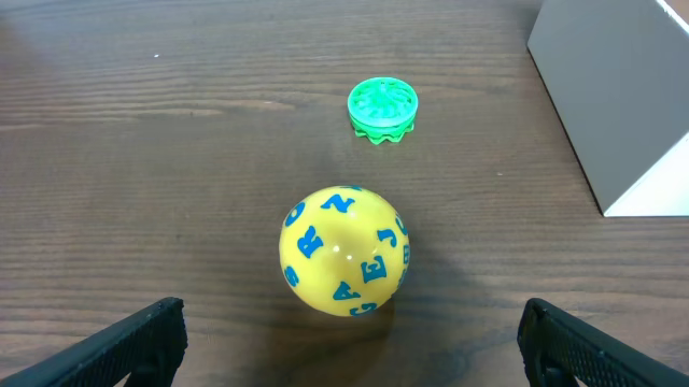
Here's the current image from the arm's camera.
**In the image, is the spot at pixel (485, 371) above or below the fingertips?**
below

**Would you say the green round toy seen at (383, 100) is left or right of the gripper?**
right

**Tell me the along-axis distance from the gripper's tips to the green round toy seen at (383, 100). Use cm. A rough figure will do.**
approx. 19 centimeters

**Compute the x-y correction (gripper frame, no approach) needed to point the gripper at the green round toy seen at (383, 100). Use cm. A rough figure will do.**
right: 3 centimeters / up: 2 centimeters

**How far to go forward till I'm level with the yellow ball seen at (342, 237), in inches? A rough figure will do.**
approx. 2 inches

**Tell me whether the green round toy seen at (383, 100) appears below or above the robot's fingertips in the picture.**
above

